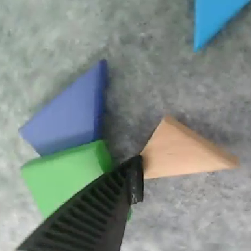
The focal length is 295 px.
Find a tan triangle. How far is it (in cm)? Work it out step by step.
Position in the image: (180, 153)
Edges: (185, 125), (191, 174)
Size in the image = √((191 - 185)² + (174 - 125)²) = 49 px
Actual size ≈ 1.9 cm
Depth = focal length × actual size / size in the image = 295 × 1.9 / 49 = 11.4 cm
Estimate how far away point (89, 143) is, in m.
0.116
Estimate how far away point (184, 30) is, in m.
0.108
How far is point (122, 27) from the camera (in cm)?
11.2
